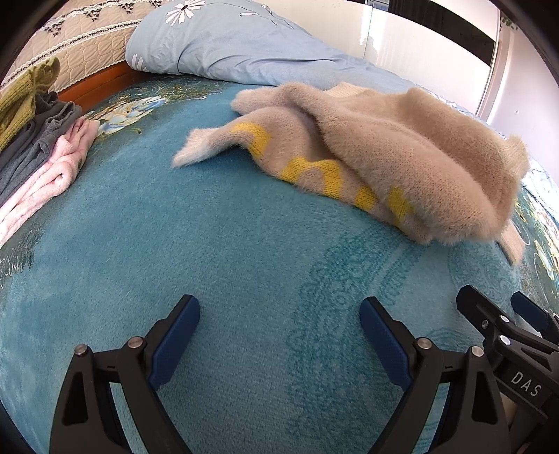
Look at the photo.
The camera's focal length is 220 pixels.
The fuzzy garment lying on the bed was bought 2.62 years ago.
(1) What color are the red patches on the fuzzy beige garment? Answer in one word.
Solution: Yellow
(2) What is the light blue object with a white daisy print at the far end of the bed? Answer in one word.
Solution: Pillow
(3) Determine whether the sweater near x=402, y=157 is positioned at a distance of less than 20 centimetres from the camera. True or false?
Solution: True.
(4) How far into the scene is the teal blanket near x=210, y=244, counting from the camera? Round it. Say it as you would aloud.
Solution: Thirteen centimetres.
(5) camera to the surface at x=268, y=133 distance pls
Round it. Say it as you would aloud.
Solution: Sixteen centimetres.
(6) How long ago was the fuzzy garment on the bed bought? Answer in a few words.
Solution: 2.62 years ago
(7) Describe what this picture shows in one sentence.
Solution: Black gripper fingers are held over a bed with a teal cover, with a fuzzy beige and yellow garment lying on it and a stack of folded clothes at the left.
